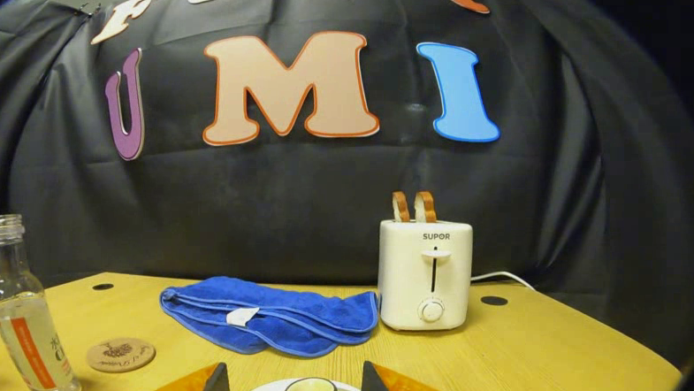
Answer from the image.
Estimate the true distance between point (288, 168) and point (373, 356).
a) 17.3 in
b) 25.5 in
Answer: a) 17.3 in
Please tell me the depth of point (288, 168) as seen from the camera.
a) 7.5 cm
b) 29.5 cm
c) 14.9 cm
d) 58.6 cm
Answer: d) 58.6 cm
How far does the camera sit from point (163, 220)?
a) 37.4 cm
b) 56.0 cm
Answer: b) 56.0 cm
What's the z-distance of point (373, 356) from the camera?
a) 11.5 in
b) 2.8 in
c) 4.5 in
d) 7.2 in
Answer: a) 11.5 in
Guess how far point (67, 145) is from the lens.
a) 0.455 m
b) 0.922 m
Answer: a) 0.455 m
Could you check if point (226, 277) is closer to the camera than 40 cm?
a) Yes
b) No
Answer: b) No
